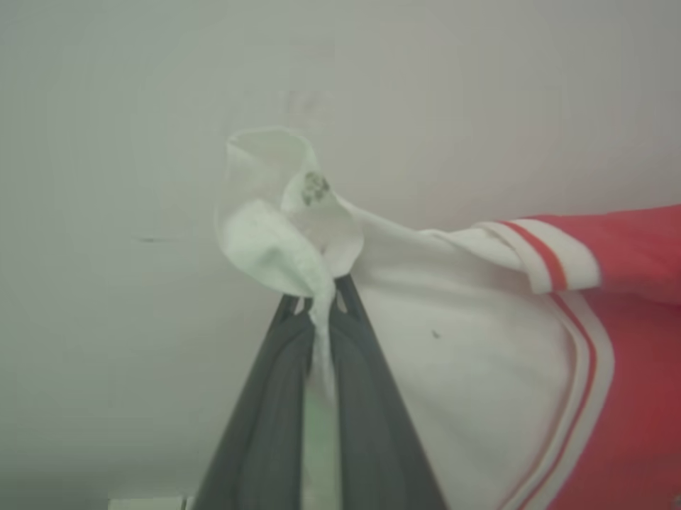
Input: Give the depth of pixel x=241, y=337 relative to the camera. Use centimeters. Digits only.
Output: 31.4
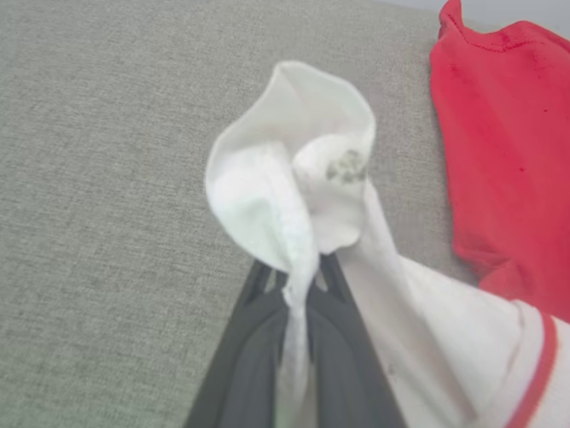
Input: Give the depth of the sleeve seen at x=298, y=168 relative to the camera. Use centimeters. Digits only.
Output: 8.4
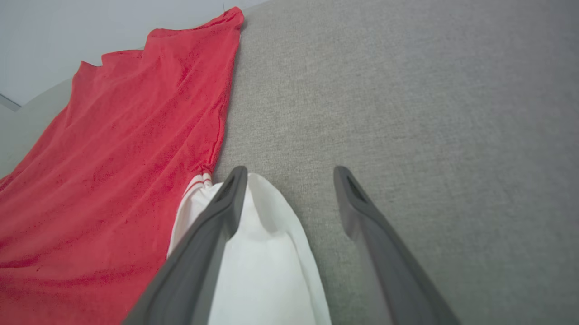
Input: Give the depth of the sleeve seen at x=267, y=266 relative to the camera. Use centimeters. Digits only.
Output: 13.9
